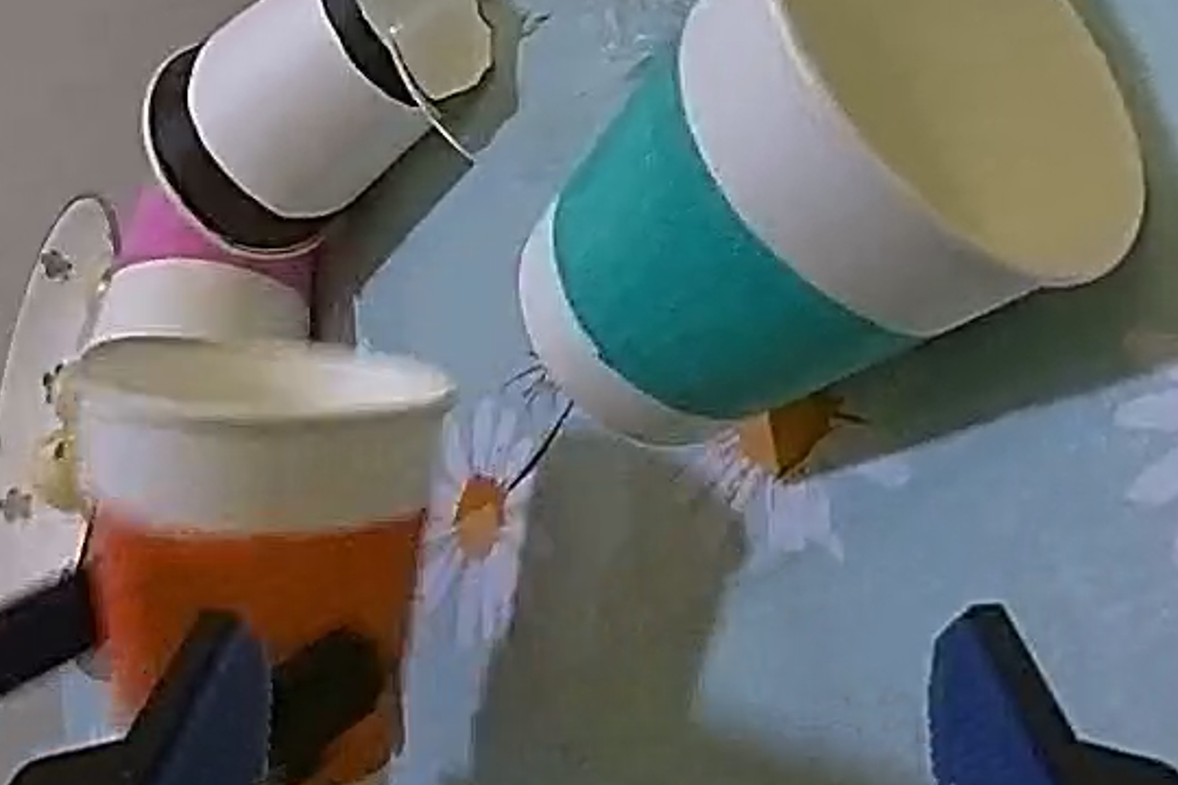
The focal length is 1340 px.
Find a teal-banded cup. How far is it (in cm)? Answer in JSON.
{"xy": [884, 134], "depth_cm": 17.0}
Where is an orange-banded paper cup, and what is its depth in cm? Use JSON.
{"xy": [254, 478], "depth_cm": 22.6}
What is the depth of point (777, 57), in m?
0.173
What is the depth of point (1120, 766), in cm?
9.0
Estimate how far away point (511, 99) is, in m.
0.363
